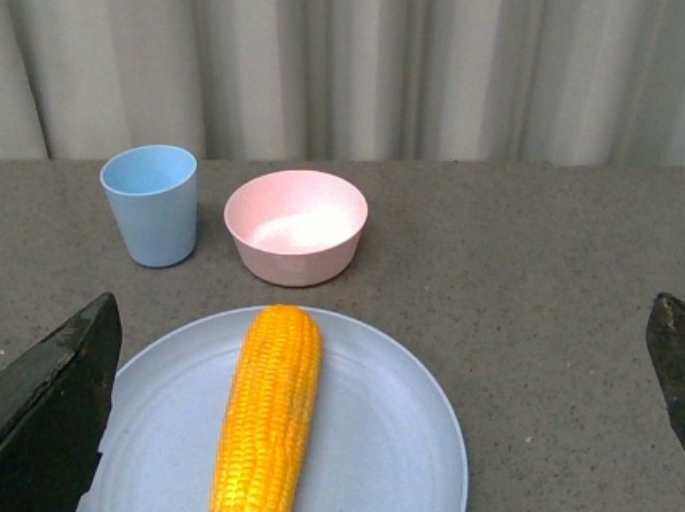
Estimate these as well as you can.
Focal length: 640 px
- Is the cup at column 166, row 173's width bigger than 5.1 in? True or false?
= False.
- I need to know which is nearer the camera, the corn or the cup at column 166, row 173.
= corn
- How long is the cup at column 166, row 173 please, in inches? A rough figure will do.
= 4
